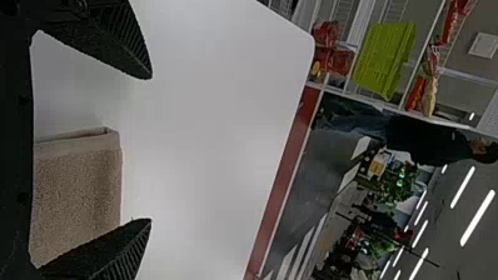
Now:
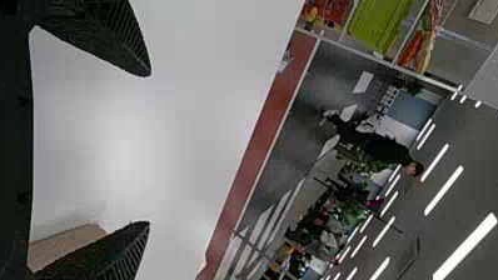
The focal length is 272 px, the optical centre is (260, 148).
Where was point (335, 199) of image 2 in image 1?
[362, 232]
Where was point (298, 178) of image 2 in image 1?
[320, 214]
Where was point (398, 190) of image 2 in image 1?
[428, 218]
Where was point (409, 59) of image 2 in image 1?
[415, 103]
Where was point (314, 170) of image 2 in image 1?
[335, 205]
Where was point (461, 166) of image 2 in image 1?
[492, 191]
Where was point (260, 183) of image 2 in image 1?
[281, 224]
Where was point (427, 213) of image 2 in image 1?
[463, 243]
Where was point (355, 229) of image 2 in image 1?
[387, 263]
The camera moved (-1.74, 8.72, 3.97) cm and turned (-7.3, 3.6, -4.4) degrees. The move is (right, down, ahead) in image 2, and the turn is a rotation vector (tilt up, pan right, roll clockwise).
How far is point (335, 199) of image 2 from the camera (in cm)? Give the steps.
Same point in image 1: (362, 232)
Lens distortion: small
Without the rotation = (362, 232) rotated by (7.3, -3.6, 4.4) degrees = (335, 200)
Shift in y = 200 - 199 = 1 px, too small to triangulate
Depth by eye ≈ 983.8 cm
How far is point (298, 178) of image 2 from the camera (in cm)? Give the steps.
Same point in image 1: (320, 214)
Lens distortion: small
Without the rotation = (320, 214) rotated by (7.3, -3.6, 4.4) degrees = (297, 181)
Shift in y = 181 - 178 = 3 px, too small to triangulate
Depth by eye ≈ 580.2 cm
